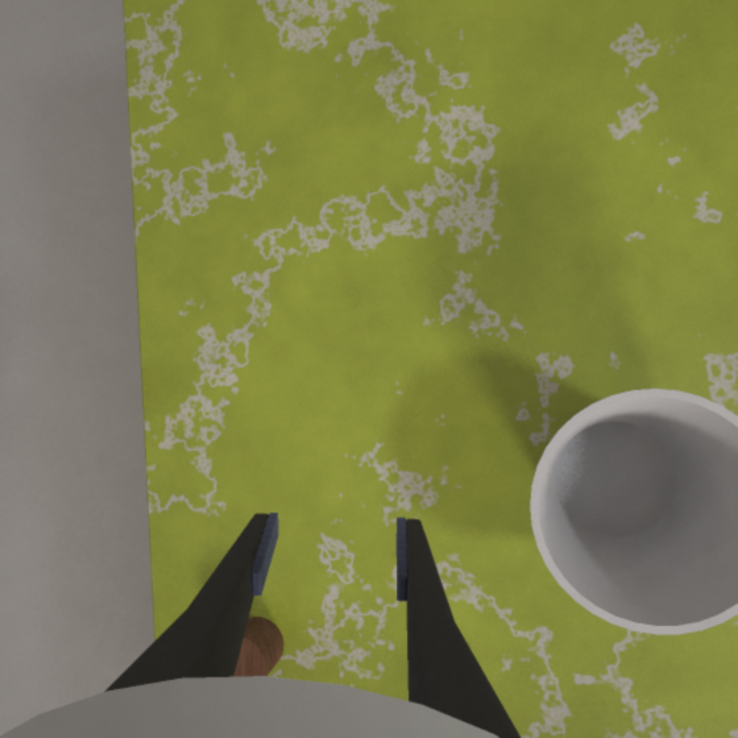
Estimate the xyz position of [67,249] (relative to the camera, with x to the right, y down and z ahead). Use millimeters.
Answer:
(-606, -240, 1304)

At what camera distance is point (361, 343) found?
343mm

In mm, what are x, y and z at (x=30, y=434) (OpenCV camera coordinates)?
(-683, 132, 1309)

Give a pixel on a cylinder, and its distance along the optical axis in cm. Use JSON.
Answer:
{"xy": [260, 649], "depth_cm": 32.0}

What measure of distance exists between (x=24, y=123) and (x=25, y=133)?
0.022m

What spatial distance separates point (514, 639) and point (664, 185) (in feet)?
0.775

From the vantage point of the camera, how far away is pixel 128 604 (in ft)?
4.124

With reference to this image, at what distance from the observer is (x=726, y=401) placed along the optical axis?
30.8cm

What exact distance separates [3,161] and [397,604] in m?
1.379

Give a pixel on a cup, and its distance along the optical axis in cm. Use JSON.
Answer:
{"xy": [643, 510], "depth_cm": 31.0}

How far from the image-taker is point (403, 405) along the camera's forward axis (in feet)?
1.108

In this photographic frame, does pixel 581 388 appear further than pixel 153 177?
No

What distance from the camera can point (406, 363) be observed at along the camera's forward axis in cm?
33.8

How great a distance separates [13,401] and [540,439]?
1282mm

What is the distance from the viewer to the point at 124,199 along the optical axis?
128.2 cm

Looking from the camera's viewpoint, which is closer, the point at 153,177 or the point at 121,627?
the point at 153,177

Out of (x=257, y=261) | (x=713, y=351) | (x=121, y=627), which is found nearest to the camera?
(x=713, y=351)

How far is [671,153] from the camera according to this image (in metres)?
0.316

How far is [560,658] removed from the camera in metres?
0.319
